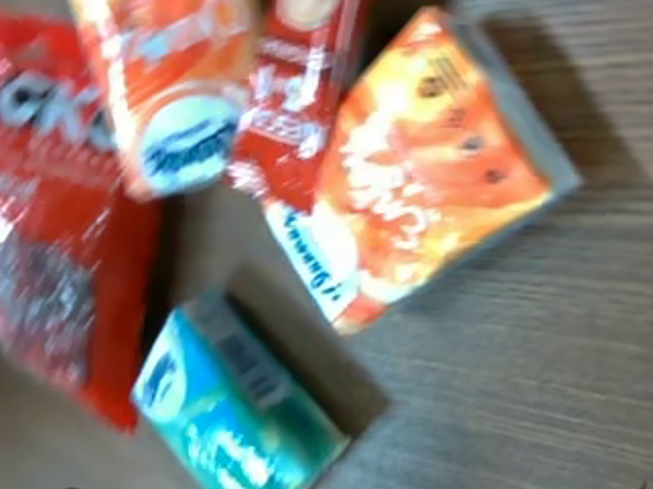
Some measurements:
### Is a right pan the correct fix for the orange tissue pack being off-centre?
yes

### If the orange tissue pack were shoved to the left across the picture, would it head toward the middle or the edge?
the middle

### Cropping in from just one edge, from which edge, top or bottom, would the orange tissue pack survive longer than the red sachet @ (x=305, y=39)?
top

